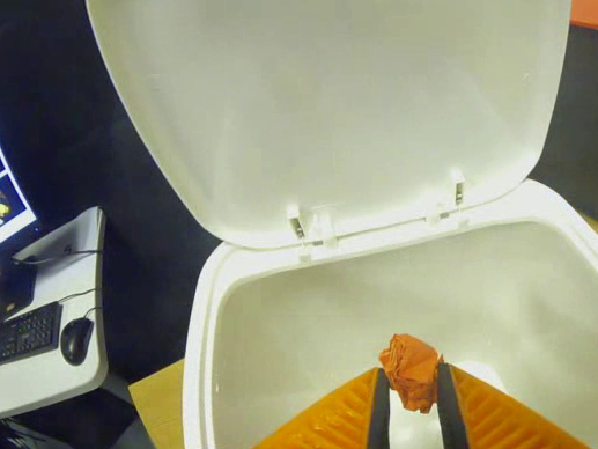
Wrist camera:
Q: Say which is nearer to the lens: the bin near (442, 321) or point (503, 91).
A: point (503, 91)
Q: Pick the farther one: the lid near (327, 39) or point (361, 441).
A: lid near (327, 39)
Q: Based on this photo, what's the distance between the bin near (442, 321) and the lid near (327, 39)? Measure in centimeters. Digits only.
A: 24.8
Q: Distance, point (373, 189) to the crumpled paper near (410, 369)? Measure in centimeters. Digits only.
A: 10.5
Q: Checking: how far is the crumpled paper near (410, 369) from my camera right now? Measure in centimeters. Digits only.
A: 13.8
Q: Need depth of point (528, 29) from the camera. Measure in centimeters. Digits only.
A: 11.9
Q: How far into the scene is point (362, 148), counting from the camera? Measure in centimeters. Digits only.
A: 17.2
